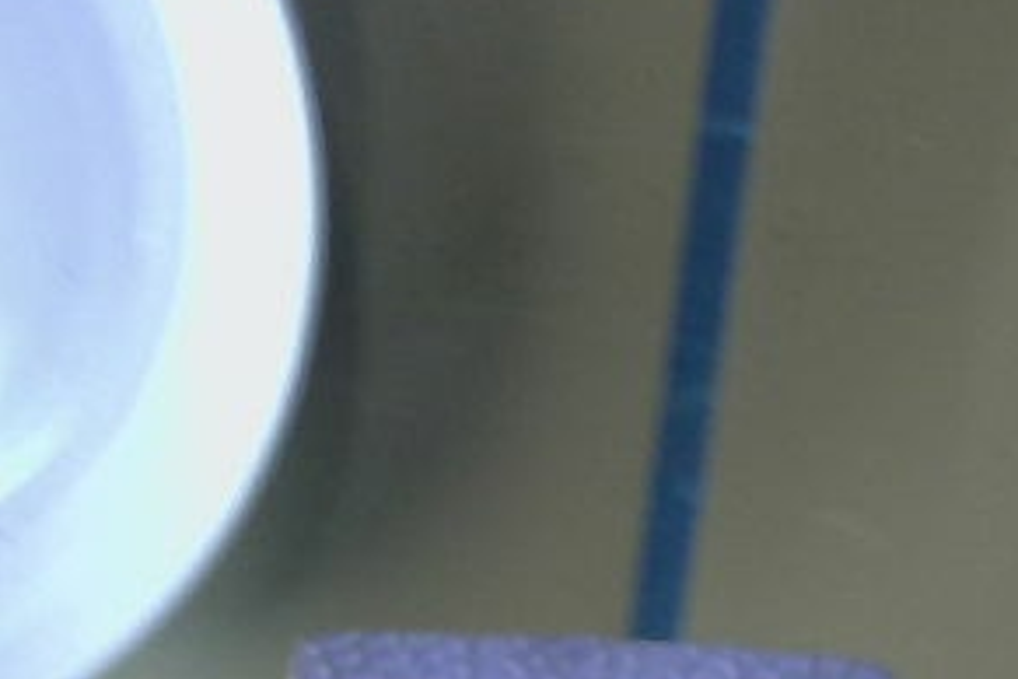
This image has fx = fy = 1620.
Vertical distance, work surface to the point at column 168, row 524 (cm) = 1.8
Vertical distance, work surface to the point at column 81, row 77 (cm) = 0.0
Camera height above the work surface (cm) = 27.5
